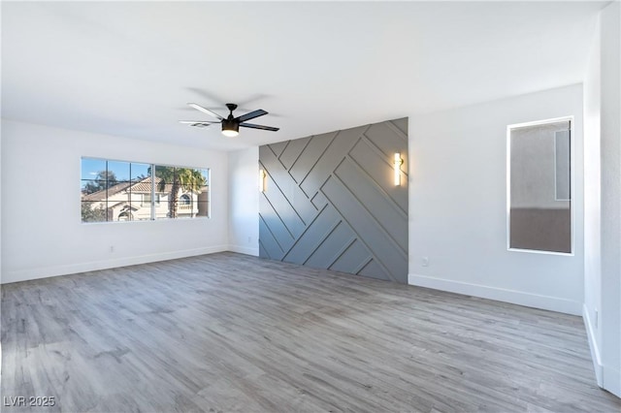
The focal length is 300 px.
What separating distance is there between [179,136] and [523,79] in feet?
18.2

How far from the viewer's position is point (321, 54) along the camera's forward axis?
2672 mm

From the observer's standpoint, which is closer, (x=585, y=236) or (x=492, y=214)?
(x=585, y=236)

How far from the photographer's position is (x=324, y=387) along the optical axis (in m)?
2.05

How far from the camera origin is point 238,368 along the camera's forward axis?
228cm

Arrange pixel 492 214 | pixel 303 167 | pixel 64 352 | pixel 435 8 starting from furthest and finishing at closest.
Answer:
pixel 303 167
pixel 492 214
pixel 64 352
pixel 435 8

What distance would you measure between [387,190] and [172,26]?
12.0 ft

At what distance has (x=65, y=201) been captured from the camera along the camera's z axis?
5.32 metres

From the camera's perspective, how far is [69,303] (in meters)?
3.75

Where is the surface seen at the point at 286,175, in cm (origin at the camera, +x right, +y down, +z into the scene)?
(-51, -65, 638)

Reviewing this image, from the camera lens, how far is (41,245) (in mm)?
5059

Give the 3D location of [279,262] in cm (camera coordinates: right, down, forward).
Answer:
(-65, 119, 638)

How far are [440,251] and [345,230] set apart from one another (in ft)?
5.36

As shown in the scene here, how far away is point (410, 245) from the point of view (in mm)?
4625

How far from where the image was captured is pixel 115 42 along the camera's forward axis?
246 cm

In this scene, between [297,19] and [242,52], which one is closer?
[297,19]

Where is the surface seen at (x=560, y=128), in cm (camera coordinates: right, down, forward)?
(299, -93, 357)

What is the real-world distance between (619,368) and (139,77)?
15.4ft

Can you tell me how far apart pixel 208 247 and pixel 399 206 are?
15.9 feet

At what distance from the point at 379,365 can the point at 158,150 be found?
6.21 m

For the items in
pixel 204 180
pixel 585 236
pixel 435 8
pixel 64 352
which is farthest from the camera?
pixel 204 180

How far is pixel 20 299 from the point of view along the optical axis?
13.0 ft

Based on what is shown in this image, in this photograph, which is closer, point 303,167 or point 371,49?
point 371,49
